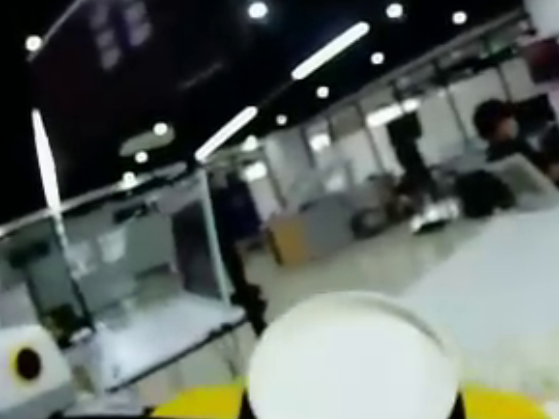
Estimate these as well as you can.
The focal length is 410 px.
[request] Point (325, 112) is how far from the camera?
[reply] 5.78 m
[request] How far off is point (134, 273) from whoever took this picture?
[reply] 5.79 m
[request] What's the z-distance of point (302, 265) from the camera?
[reply] 5.73 m
